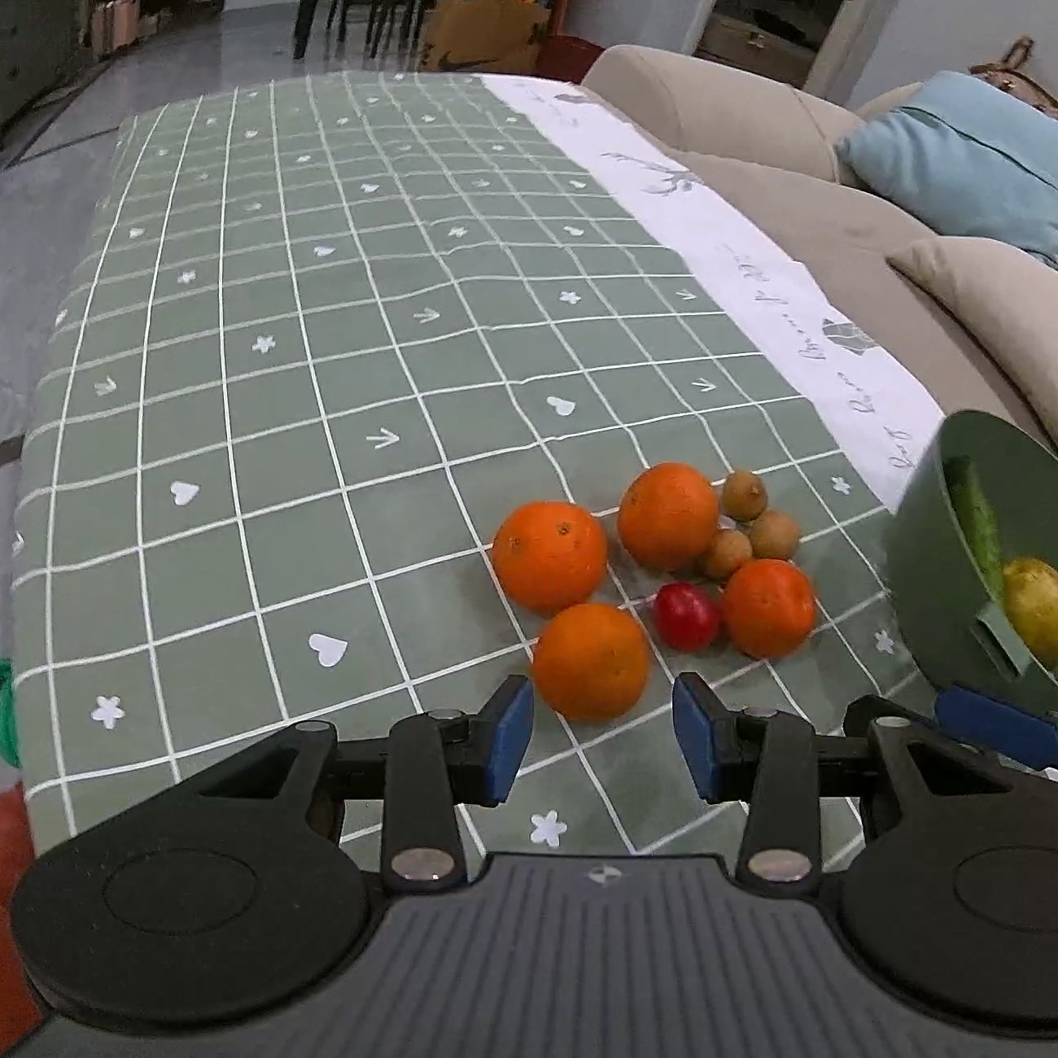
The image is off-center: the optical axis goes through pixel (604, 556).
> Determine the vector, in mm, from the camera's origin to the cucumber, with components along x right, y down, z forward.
208, -20, 297
